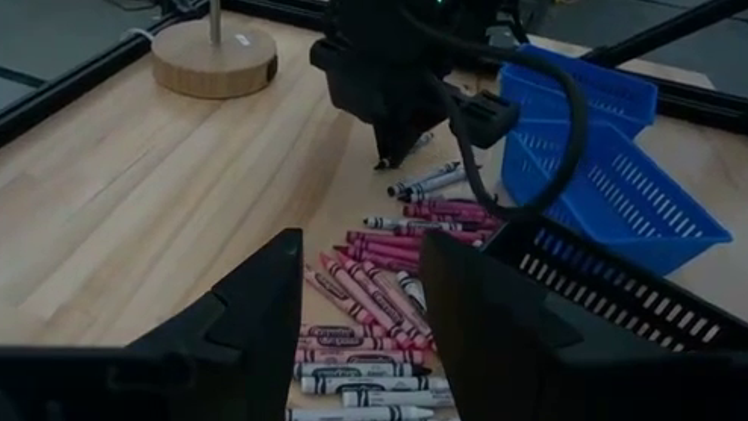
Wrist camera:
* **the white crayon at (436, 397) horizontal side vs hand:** right
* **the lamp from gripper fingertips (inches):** 17
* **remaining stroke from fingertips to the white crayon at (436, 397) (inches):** 5
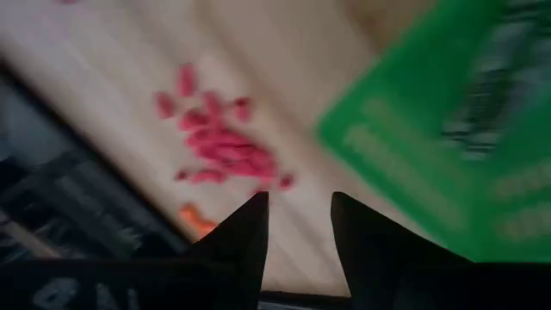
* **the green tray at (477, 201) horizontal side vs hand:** right
